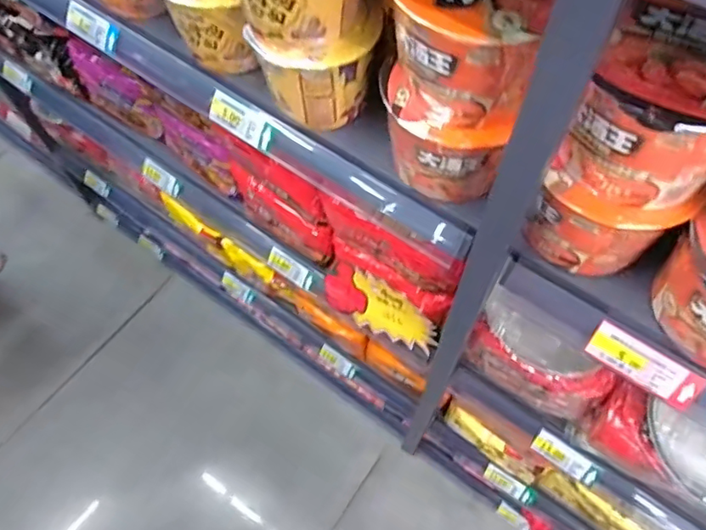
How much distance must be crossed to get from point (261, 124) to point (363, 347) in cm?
60.4

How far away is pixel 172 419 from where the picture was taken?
1.69 metres

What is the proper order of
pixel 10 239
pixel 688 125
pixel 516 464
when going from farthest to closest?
pixel 10 239 > pixel 516 464 > pixel 688 125

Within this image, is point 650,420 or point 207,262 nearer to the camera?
point 650,420

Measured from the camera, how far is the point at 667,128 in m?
0.34

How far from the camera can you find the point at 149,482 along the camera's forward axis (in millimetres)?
1640

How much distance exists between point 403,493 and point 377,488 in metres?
0.06

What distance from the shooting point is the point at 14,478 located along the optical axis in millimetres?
1607

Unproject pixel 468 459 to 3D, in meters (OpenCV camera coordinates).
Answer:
(0.259, 0.427, 1.280)

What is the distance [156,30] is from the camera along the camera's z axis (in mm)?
698

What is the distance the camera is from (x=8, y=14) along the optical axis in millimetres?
990

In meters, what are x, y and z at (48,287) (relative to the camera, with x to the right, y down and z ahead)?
(-0.906, 0.061, 1.733)

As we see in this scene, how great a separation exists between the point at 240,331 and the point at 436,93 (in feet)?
4.38

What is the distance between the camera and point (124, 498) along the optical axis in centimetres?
162.8

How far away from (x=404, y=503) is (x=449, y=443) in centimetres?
24.1

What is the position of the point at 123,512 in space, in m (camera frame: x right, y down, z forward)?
(-0.621, 0.668, 1.618)

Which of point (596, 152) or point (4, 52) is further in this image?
point (4, 52)

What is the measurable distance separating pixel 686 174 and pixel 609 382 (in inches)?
13.94

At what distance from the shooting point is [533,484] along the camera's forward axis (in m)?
1.06

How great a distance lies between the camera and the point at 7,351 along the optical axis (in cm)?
165.3

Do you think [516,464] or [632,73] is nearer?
[632,73]

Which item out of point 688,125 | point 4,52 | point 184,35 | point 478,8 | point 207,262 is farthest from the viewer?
point 207,262

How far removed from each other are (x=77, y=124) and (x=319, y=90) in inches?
37.26
